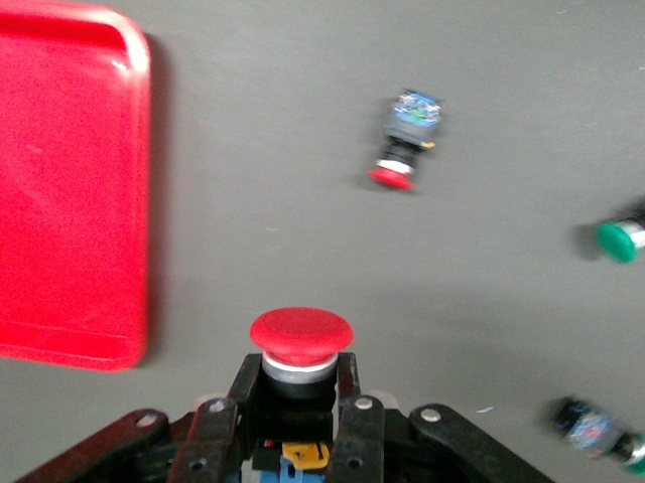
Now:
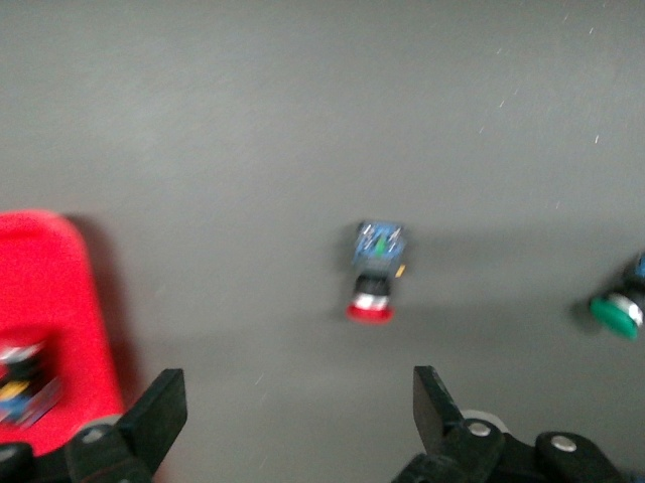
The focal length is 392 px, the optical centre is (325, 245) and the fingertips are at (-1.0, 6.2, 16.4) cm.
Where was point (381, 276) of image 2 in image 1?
[413, 142]
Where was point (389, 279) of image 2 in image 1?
[419, 148]
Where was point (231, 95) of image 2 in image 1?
out of view
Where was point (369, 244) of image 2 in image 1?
[408, 109]
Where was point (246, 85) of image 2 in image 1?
out of view
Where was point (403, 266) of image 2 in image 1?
[433, 142]
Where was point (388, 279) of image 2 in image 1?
[419, 148]
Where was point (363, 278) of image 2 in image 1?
[395, 141]
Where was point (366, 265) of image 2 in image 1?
[401, 127]
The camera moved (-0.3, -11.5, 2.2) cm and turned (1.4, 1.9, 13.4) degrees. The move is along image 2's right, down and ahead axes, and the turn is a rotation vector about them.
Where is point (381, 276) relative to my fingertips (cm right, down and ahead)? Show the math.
Same point in image 1: (413, 142)
Lens distortion: small
Without the rotation = (413, 142) rotated by (-1.4, -1.9, -13.4) degrees = (374, 137)
Shift in y = 137 − 276 = -139 px
Pixels from centre = 137 − 245 = -108 px
Depth = (focal length × move down − pixels from centre × move ahead) / shift = (392 × (-11.5) − (-108) × 2.2) / (-139) = (-4508 − (-237.6)) / (-139) = -4270.4 / (-139) = 30.7 cm
Right of the camera = (x − centre x) × depth / focal length = (381 − 325) × 30.7 / 392 = 4.4 cm
Down from the camera = (y − centre y) × depth / focal length = (276 − 245) × 30.7 / 392 = 2.4 cm
Offset = (right, down, depth) − fingertips = (4.4, 2.4, 30.7) − (-1.0, 6.2, 16.4) = (5.4, -3.8, 14.3) cm
Between the fingers? no
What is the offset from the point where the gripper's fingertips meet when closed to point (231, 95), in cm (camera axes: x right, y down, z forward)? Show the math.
Same point in image 1: out of view, so can't triangulate
Estimated depth ≈ 30.8 cm
Right of the camera ≈ -7.5 cm
Down from the camera ≈ -12.0 cm
Offset = (right, down, depth) − fingertips = (-7.5, -12.0, 30.8) − (-1.0, 6.2, 16.4) = (-6.5, -18.2, 14.4) cm
Between the fingers? no
